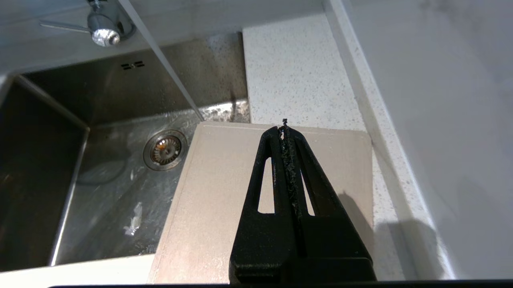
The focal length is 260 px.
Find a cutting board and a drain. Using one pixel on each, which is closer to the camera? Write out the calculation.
Cutting board: at (191, 260), depth ≈ 30.5 cm
Drain: at (164, 152), depth ≈ 63.5 cm
Compare the depths: 30.5 < 63.5
Closer: cutting board
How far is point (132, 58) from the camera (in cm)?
55.5
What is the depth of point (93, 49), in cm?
55.1
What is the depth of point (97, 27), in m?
0.48
